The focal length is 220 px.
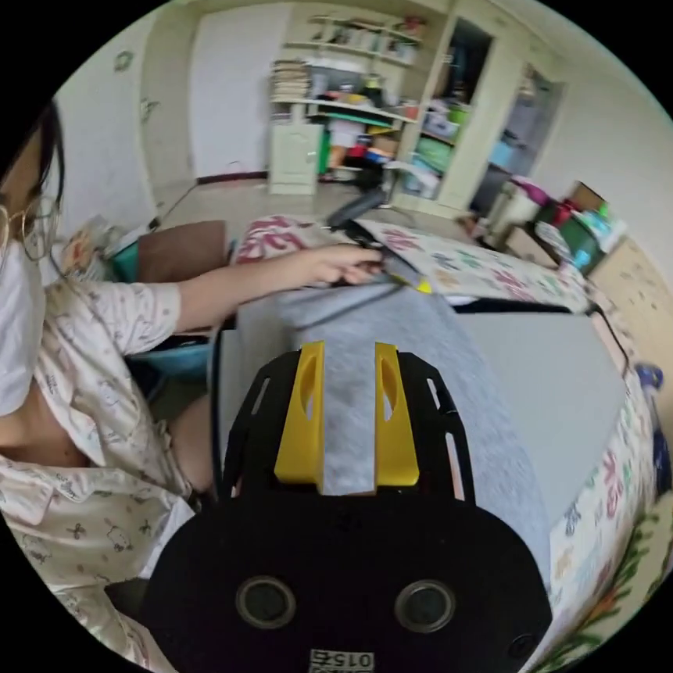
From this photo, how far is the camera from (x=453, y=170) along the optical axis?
2.547m

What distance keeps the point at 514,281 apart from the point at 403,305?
34.43 inches

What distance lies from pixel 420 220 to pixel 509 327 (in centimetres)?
302.7

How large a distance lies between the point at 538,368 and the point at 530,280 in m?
0.794

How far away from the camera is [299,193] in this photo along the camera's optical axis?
9.736ft

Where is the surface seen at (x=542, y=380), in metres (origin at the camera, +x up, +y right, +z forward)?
(-0.129, 0.648, 0.492)

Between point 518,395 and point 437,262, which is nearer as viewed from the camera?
point 518,395

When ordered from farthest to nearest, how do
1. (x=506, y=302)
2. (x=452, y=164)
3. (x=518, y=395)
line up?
(x=452, y=164) → (x=506, y=302) → (x=518, y=395)

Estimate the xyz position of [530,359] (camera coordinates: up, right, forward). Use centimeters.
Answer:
(-6.5, 62.6, 53.4)

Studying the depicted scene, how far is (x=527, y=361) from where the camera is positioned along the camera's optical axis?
526 millimetres

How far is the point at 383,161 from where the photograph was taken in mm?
2554

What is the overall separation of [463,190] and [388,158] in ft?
4.579

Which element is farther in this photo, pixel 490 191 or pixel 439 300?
pixel 490 191

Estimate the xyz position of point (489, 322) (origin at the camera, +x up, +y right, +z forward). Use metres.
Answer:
(0.051, 0.487, 0.594)

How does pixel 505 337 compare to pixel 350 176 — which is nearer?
pixel 505 337

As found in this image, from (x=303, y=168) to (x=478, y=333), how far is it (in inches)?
130.95

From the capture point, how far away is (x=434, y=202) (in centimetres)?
305.2

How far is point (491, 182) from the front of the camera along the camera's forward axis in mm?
2735

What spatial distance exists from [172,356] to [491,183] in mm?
4821

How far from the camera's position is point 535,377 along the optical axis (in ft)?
1.617

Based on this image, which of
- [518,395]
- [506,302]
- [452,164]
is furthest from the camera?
[452,164]

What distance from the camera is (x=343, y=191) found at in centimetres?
318.1

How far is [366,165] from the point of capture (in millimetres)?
2873
